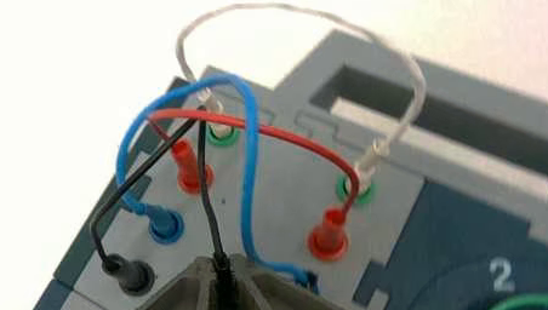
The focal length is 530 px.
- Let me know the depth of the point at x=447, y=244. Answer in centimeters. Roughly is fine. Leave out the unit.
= 19
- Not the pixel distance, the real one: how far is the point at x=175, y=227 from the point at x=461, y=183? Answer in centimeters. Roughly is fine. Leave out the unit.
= 11
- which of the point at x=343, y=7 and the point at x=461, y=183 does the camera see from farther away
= point at x=343, y=7
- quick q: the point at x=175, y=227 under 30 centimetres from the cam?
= yes
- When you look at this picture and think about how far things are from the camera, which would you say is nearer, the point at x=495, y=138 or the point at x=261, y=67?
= point at x=495, y=138
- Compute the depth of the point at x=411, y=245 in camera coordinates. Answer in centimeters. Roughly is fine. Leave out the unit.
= 20
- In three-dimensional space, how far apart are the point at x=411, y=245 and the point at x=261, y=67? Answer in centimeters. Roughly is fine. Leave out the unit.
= 17
